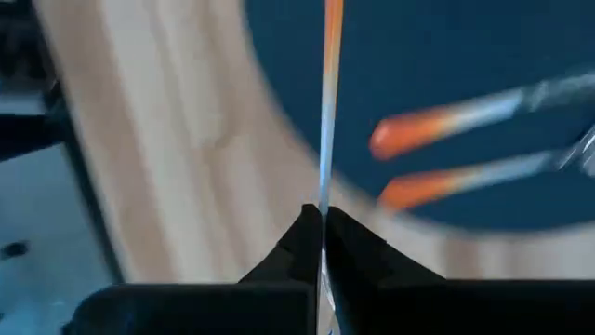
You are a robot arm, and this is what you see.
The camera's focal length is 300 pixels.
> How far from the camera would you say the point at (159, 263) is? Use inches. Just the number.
10.5
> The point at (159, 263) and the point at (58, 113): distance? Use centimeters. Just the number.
15.5
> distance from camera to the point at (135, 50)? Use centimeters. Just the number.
23.6
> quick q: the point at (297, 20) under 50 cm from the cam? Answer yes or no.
Yes.
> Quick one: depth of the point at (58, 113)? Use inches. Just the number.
9.9
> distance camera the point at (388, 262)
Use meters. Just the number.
0.065
